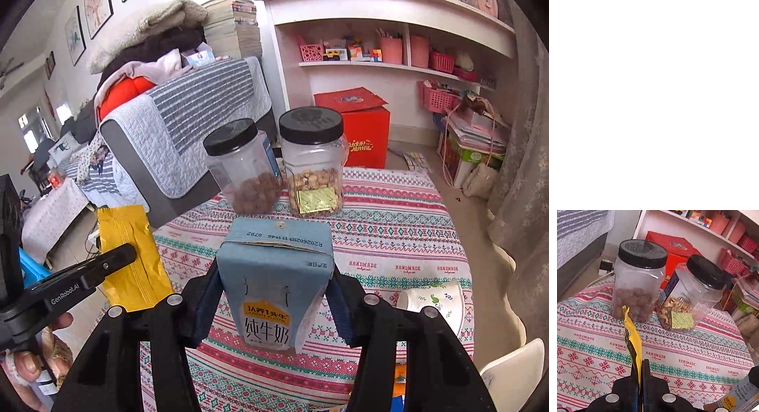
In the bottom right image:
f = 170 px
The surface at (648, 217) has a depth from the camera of 0.993 m.
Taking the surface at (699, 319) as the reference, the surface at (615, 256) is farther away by 0.671 m.
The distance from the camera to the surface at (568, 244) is 0.498 m.
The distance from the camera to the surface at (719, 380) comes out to 0.338 m.
